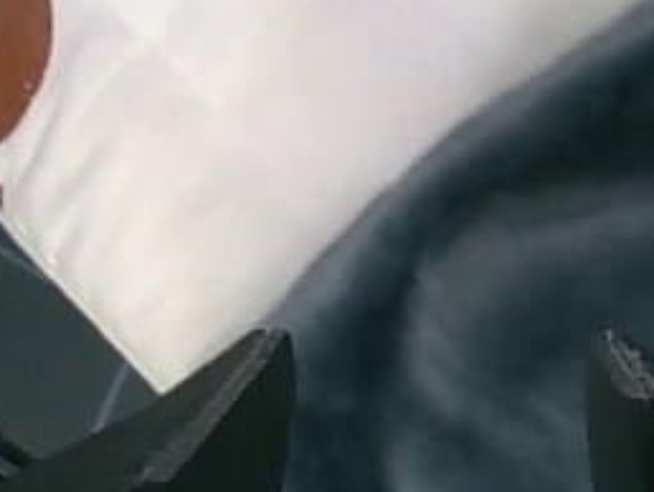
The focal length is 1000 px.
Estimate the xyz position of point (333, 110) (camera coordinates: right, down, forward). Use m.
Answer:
(0.002, -0.034, 0.250)

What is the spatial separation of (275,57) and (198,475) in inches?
6.84

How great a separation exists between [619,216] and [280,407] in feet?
0.349

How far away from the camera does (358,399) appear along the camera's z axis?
0.817 feet

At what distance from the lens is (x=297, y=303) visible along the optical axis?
25.3cm

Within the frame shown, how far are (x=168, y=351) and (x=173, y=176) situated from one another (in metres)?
0.050

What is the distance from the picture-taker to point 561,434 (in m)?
0.230

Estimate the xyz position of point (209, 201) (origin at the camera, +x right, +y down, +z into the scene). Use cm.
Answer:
(-3.0, -1.2, 26.9)

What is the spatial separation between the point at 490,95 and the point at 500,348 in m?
0.060

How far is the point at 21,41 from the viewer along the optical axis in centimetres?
28.5

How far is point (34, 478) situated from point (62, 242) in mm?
211

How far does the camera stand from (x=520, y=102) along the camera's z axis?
0.730ft

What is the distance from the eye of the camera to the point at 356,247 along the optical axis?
24.0 centimetres

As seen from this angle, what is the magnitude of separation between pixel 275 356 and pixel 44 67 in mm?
178

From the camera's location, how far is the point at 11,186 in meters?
0.301

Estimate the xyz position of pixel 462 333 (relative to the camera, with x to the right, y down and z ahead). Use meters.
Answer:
(0.033, 0.021, 0.235)

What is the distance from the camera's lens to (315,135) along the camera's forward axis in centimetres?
25.3

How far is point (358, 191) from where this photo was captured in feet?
0.820
